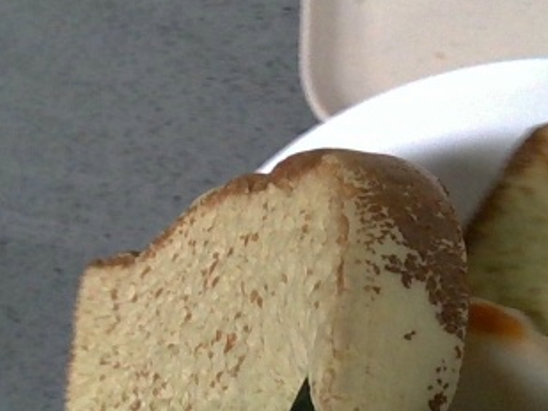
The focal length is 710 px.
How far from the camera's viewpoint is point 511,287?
4.58 inches

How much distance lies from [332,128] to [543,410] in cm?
8.3

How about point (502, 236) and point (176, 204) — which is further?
point (176, 204)

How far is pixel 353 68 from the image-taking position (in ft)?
0.693

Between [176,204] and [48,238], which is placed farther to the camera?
[48,238]

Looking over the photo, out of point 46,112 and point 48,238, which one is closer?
point 48,238

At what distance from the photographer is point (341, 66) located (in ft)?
0.698

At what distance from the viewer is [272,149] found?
239 mm

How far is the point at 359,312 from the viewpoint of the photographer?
3.04 inches

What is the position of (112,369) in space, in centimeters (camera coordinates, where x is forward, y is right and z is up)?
(17.0, -3.9, -4.0)

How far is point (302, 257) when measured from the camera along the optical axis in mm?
100

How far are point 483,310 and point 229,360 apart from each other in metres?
0.044

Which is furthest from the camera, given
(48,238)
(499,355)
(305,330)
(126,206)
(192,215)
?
(48,238)

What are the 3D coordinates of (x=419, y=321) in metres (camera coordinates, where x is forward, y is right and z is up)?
(0.079, 0.016, -0.013)

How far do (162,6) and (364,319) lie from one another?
26.3 cm

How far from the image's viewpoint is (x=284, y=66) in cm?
24.3

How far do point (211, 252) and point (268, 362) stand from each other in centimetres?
3.3

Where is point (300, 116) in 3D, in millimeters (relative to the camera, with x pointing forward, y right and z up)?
(231, 9, 29)

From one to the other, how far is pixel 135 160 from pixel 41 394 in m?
0.121

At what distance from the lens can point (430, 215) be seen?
0.285ft

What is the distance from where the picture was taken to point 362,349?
7.6 cm

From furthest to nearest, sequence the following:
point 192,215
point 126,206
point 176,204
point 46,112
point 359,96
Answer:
point 46,112 → point 126,206 → point 176,204 → point 359,96 → point 192,215

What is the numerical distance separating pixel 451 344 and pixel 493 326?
3.7 centimetres
